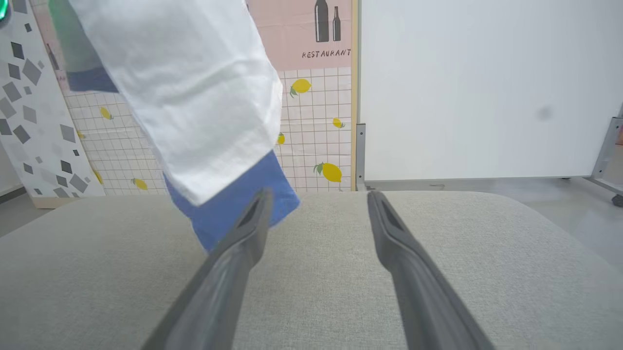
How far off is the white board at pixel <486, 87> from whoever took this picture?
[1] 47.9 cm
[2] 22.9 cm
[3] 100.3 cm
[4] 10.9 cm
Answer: 3
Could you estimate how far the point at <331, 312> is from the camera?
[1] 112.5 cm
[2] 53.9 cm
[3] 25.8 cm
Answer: 3
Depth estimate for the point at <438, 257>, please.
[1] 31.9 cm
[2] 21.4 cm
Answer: 1
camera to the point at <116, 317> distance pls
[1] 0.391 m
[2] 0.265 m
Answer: 2
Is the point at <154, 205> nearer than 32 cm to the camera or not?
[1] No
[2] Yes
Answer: 1
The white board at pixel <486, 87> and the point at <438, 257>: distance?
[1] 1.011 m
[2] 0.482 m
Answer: 1
